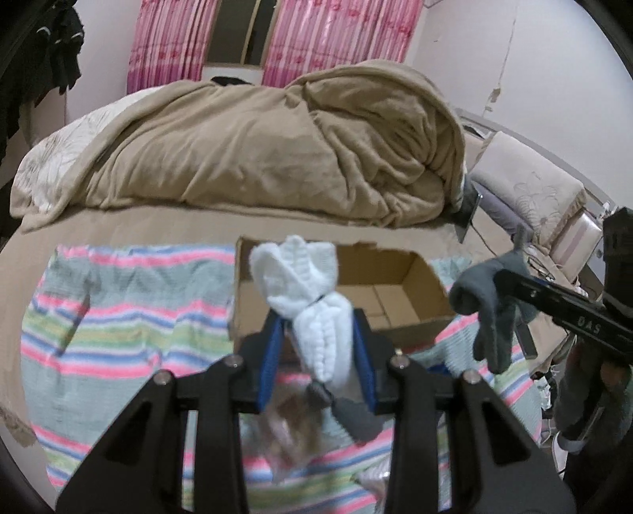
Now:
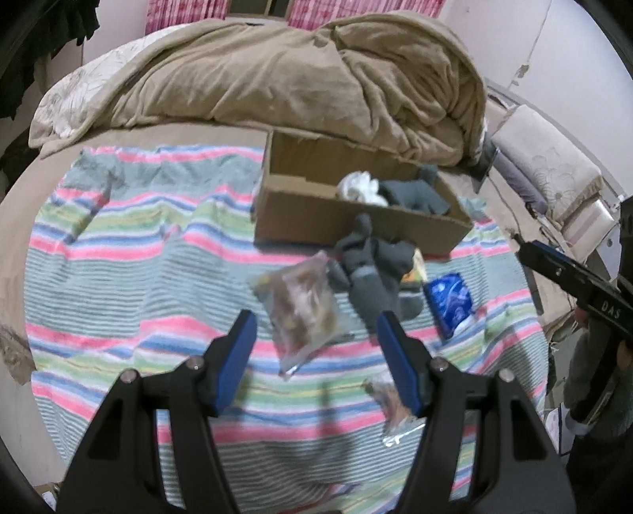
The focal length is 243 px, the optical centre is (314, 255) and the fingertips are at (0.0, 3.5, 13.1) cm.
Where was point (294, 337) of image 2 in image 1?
[282, 458]
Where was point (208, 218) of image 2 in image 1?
[187, 343]
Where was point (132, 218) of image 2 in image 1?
[114, 334]
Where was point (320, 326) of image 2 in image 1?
[304, 449]
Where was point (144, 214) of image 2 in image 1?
[124, 332]
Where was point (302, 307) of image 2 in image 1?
[285, 437]
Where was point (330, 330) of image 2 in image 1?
[314, 451]
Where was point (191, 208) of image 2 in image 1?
[169, 324]
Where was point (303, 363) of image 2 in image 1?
[293, 470]
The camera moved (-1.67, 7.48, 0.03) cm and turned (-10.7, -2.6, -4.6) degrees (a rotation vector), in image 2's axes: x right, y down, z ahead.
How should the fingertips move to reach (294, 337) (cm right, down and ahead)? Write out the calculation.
In image 1: (282, 458)
Lens distortion: too large to triangulate
Depth by eye ≈ 18.1 cm
Right of the camera ≈ -1.6 cm
Down from the camera ≈ 6.4 cm
From the fingertips = (right, down, depth) - fingertips = (-1.6, 6.4, 18.1) - (0.0, 3.5, 13.1) = (-1.6, 2.9, 5.0) cm
If I closed now, would that point be between the fingertips? no
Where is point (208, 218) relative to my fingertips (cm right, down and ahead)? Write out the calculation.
In image 1: (187, 343)
Lens distortion: too large to triangulate
Depth by eye ≈ 22.2 cm
Right of the camera ≈ -10.5 cm
Down from the camera ≈ -3.7 cm
From the fingertips = (right, down, depth) - fingertips = (-10.5, -3.7, 22.2) - (0.0, 3.5, 13.1) = (-10.5, -7.2, 9.1) cm
If I closed now, would that point be between the fingertips? no
